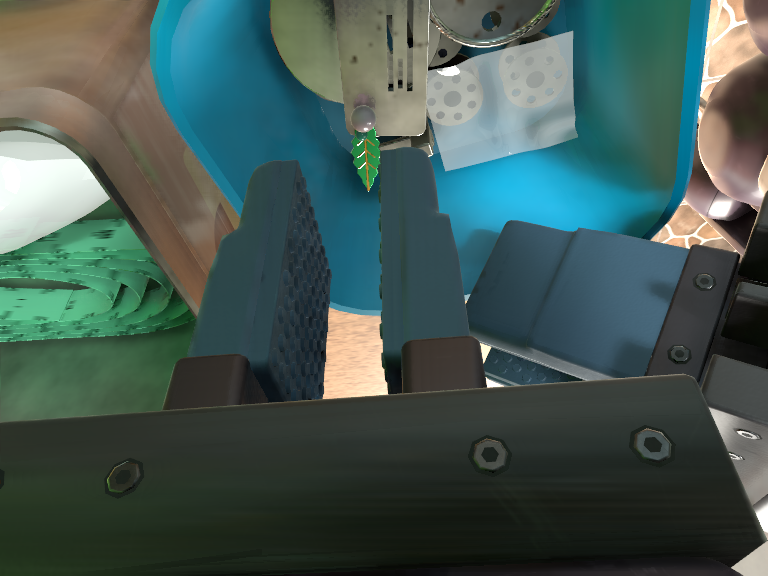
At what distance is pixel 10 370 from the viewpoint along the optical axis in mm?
271

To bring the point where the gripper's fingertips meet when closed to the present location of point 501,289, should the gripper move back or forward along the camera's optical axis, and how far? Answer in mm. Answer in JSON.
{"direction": "forward", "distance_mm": 24}

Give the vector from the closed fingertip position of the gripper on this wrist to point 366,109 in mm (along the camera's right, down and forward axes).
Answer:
(2, -41, 45)

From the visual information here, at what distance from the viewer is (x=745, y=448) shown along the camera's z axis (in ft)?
0.368

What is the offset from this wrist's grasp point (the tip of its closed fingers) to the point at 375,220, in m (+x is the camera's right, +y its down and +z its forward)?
(0.004, -0.009, 0.076)

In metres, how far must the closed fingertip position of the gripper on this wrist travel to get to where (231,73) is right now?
0.058

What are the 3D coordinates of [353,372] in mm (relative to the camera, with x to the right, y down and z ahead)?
(-19, 53, 342)

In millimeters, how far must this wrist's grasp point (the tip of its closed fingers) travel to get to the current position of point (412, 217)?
34

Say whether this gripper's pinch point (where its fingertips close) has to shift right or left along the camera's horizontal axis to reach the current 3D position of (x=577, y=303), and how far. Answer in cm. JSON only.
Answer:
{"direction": "right", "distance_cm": 5.8}

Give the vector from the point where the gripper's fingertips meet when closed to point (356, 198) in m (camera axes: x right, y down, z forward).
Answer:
(-0.003, -0.018, 0.079)

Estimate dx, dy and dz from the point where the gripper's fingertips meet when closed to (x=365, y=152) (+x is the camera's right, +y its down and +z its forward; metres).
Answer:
(0.001, -0.031, 0.061)

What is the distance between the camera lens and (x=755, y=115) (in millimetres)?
485

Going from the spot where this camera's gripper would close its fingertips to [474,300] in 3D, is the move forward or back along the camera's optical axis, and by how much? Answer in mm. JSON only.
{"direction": "forward", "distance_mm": 26}

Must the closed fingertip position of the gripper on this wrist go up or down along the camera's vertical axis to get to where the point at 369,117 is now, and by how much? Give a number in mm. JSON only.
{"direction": "up", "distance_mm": 38}

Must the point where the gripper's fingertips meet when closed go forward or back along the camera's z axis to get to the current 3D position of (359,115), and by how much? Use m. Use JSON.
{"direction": "forward", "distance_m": 0.044}

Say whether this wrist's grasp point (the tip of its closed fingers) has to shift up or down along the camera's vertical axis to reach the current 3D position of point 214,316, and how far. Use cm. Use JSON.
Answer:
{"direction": "down", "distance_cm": 2.1}

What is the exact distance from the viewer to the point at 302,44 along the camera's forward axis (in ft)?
0.544

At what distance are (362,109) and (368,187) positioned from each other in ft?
0.114
